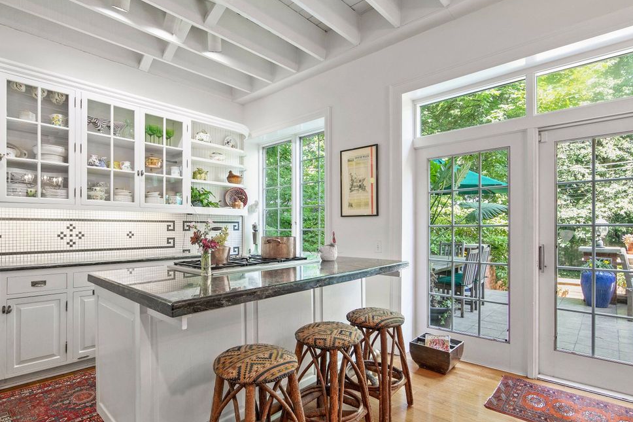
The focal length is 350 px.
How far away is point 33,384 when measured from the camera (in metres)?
2.43

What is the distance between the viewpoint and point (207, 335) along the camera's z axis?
5.56ft

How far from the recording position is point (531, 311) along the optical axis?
2.73 m

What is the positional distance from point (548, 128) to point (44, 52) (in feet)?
14.3

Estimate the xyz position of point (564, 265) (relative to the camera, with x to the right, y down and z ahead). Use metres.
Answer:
(1.84, 0.43, 2.71)

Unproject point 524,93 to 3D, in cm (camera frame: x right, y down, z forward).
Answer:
(161, -91, 290)

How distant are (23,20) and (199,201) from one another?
2.25m

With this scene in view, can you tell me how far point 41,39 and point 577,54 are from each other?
441 centimetres

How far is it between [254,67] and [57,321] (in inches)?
124

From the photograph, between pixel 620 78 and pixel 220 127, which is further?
pixel 220 127

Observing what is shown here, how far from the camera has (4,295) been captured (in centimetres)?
234

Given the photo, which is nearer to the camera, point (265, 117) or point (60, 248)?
point (60, 248)

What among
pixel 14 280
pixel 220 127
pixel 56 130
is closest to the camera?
pixel 14 280

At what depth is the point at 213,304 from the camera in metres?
1.33

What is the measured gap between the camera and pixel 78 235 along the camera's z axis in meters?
3.27

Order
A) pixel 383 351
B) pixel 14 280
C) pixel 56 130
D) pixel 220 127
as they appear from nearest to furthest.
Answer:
pixel 383 351 → pixel 14 280 → pixel 56 130 → pixel 220 127

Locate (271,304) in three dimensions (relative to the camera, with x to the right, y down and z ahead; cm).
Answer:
(-28, 57, 203)

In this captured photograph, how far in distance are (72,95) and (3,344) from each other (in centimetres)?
214

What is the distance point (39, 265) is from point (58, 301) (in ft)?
1.09

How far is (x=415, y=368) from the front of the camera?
290 centimetres

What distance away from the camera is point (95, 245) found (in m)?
3.39

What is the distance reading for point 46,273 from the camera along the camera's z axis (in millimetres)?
2550

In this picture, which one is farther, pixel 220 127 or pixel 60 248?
pixel 220 127
